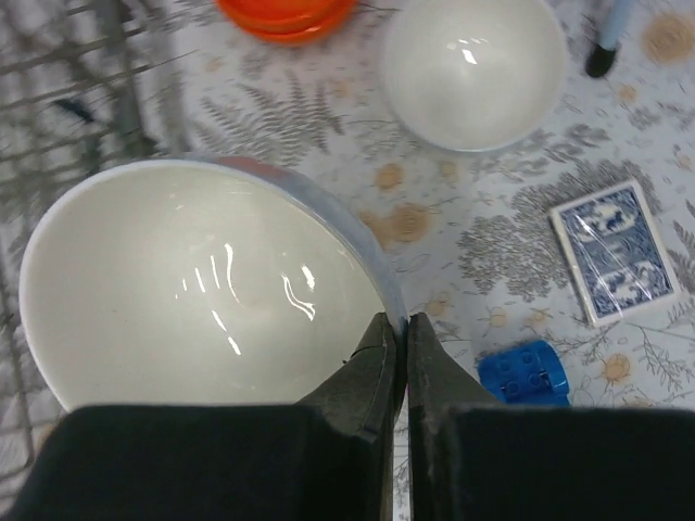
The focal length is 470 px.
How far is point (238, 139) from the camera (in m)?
0.373
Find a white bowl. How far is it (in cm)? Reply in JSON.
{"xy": [476, 51], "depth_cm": 35.4}
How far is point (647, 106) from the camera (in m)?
0.349
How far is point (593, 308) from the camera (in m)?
0.327
